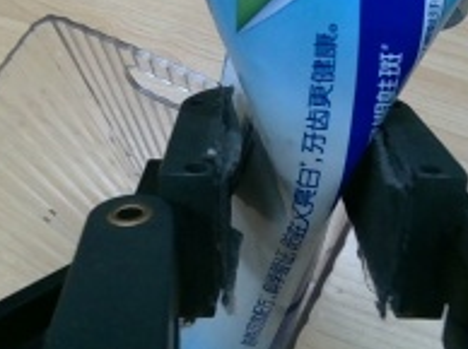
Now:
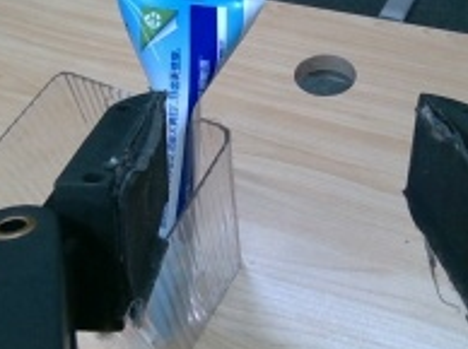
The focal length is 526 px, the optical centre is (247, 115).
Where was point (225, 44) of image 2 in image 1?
[440, 9]
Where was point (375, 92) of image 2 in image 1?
out of view
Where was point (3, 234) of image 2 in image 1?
on the gripper
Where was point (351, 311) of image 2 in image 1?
out of view
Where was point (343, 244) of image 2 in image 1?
out of view
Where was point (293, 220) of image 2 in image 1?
hidden
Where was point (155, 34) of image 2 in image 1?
out of view
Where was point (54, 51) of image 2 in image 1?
out of view
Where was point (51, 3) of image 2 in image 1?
out of view
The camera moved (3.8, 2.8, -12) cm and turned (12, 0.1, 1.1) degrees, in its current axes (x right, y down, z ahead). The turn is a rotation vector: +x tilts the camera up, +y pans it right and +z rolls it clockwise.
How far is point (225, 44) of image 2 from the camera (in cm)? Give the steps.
In image 1: (440, 9)
Lens distortion: small
Without the rotation = (440, 9) rotated by (-12, -0.1, -1.1) degrees = (434, 117)
Shift in x = 434 - 225 = 209 px
Pixels from centre = 434 - 247 = 187 px
Depth = (focal length * move right - pixels from centre * move ahead) / shift = (526 * 3.8 - 187 * (-12)) / 209 = (1998.8 - (-2244)) / 209 = 4242.8 / 209 = 20.3 cm
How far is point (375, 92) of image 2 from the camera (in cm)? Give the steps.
In image 1: out of view, so can't triangulate
Depth by eye ~ 40.9 cm
